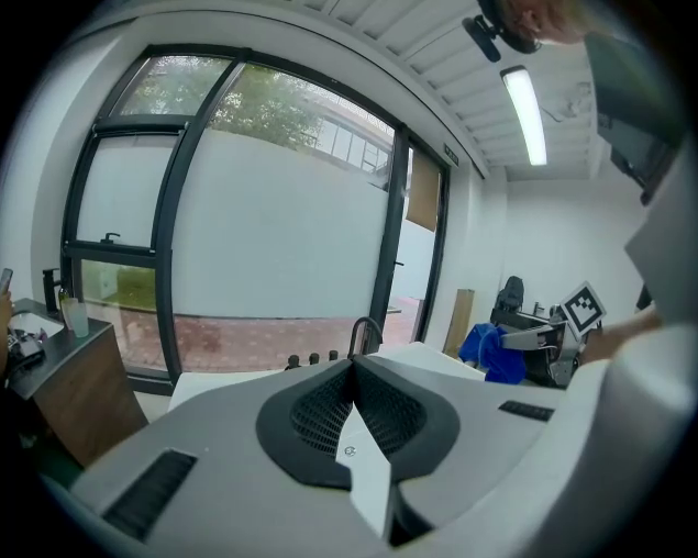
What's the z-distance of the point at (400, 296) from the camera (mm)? About 1654 mm
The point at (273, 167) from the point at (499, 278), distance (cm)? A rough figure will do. About 267 cm
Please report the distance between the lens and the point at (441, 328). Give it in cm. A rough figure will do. About 181 cm
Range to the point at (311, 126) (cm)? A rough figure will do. About 93 cm
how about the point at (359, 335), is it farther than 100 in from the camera No
